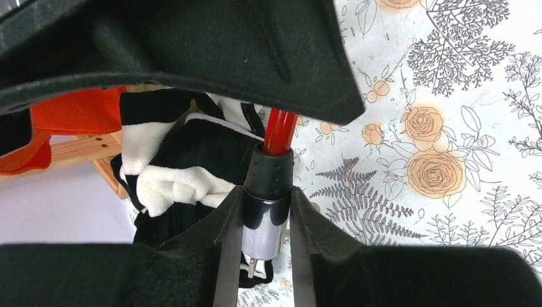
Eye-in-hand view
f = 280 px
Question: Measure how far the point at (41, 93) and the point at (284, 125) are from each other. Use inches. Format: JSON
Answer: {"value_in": 3.3}

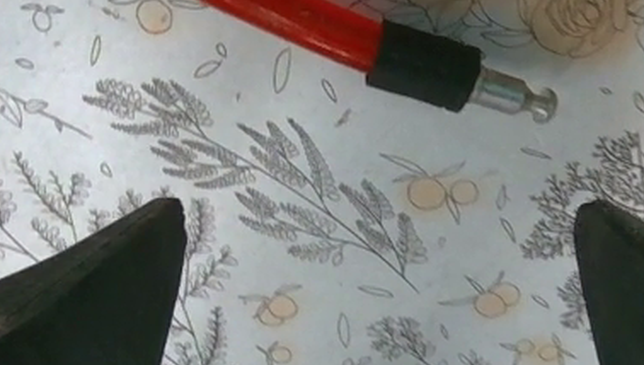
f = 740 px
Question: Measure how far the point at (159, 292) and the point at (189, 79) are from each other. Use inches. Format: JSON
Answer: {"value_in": 3.0}

